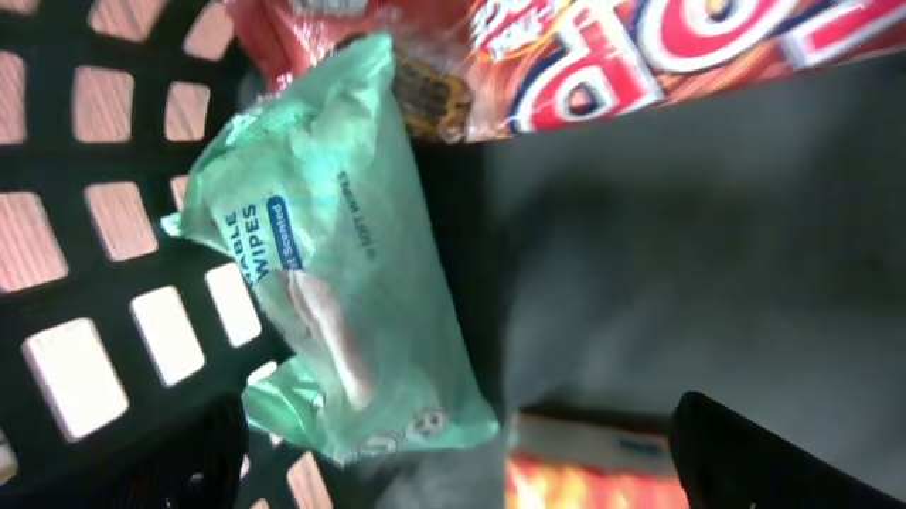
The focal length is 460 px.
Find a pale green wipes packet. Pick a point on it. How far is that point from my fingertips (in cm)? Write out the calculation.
Where the fingertips would meet: pixel (450, 417), depth ≈ 9.5 cm
Pale green wipes packet: pixel (306, 200), depth ≈ 11.6 cm
Ahead = object depth − fingertip depth = 11.6 − 9.5 = 2.1 cm
Right of the fingertips ≈ -3.7 cm
Down from the fingertips ≈ -4.8 cm
Straight-line distance = √(ahead² + right² + down²) = √(2.1² + (-3.7)² + (-4.8)²) = 6.4 cm
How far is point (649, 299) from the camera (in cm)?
14.5
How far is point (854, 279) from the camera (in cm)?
12.9
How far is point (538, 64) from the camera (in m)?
0.120
